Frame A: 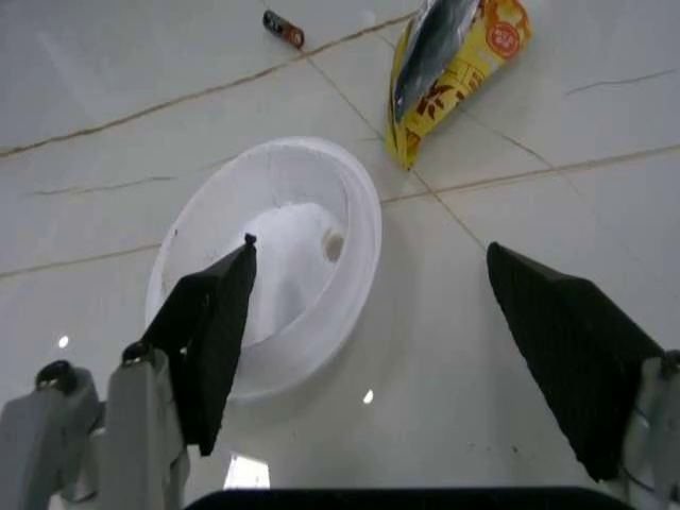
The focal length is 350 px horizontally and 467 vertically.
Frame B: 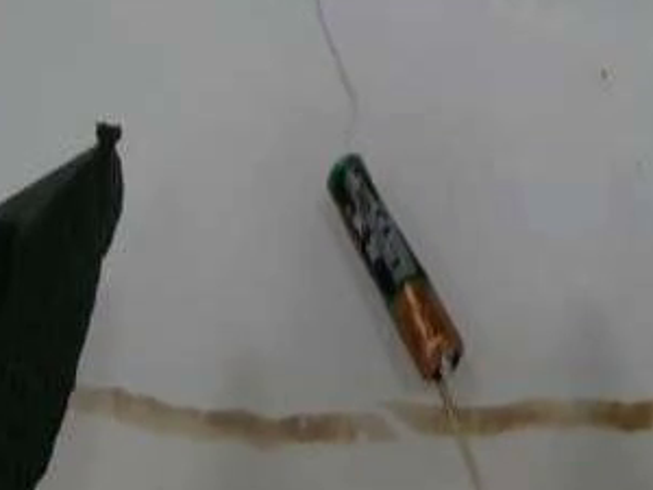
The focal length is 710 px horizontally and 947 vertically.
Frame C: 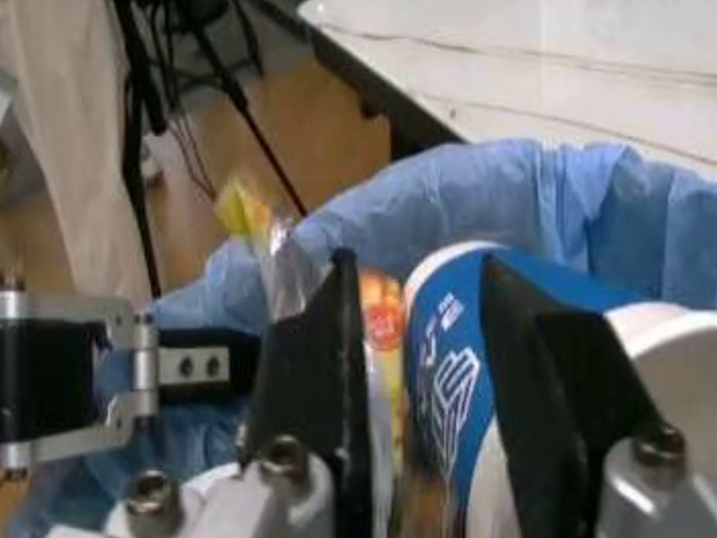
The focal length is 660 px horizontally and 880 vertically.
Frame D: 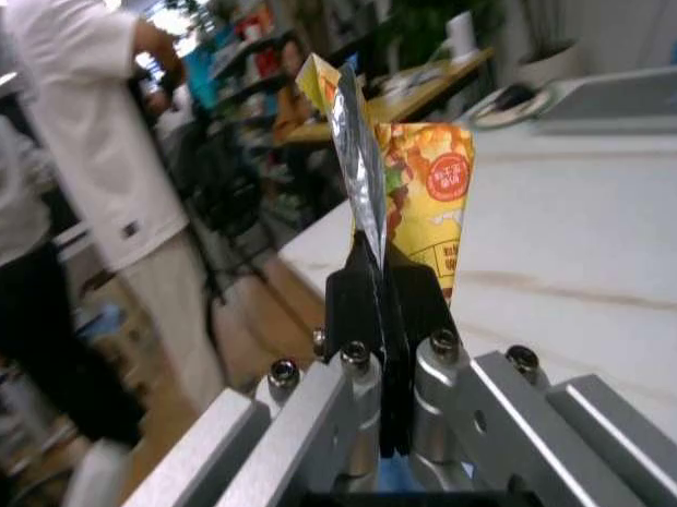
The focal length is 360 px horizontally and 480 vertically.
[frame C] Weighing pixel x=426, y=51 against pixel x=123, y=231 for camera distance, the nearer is pixel x=426, y=51.
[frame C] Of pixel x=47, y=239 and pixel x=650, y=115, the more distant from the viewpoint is pixel x=47, y=239.
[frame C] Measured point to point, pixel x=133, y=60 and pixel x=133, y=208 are 232mm apart.
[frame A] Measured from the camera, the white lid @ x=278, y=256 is 172mm away.
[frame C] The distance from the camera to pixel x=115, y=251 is 1325mm.
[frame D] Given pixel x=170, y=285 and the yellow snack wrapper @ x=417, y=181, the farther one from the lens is pixel x=170, y=285.
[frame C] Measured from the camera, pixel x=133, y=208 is 1350mm away.
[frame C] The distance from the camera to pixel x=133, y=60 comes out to 1371mm.
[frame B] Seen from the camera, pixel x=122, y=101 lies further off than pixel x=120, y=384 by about 36mm.
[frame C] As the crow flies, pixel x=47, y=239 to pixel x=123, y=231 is 1335mm.
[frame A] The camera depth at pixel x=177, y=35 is 306mm.
